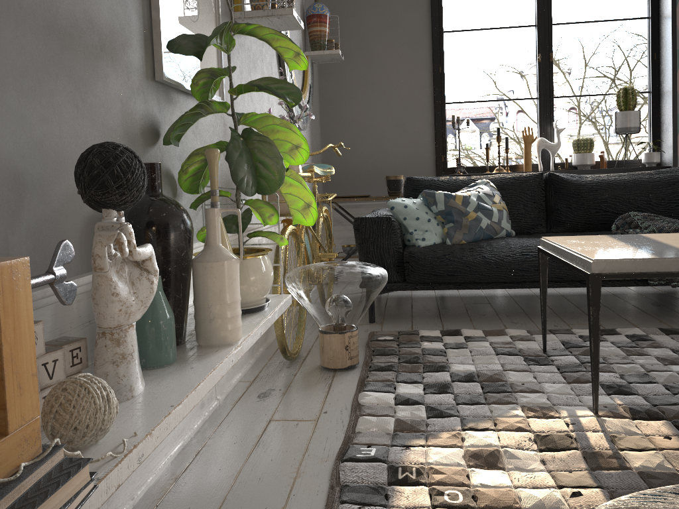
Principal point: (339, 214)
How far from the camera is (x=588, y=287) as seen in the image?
1.80 m

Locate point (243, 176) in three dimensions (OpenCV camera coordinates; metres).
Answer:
(-0.27, -0.11, 1.65)

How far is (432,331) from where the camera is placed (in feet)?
9.44

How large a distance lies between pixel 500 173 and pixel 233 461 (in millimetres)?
3564

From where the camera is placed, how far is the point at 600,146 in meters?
34.0

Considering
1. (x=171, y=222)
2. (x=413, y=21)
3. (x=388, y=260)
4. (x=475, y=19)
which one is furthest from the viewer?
(x=475, y=19)

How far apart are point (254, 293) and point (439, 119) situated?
349cm

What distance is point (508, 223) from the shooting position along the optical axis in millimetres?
3432

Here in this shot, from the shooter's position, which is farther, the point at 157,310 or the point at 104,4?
the point at 104,4

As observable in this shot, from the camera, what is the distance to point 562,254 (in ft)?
7.00

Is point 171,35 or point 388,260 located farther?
point 388,260

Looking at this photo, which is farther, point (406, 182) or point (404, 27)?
point (404, 27)

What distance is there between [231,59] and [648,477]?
2.06 meters

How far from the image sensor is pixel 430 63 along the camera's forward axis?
4.69 meters

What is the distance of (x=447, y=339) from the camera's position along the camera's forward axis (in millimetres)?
2762

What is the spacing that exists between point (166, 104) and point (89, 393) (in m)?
1.10

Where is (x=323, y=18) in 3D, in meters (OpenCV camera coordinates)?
(-0.12, -1.41, 4.22)

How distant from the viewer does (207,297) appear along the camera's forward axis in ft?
4.59

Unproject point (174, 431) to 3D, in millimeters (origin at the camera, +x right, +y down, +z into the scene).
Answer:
(-486, 642, 1731)

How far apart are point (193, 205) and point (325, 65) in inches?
129

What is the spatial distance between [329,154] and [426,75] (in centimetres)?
101

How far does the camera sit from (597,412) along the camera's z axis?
1822 mm

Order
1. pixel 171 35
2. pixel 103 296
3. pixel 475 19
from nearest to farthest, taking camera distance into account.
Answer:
pixel 103 296 < pixel 171 35 < pixel 475 19
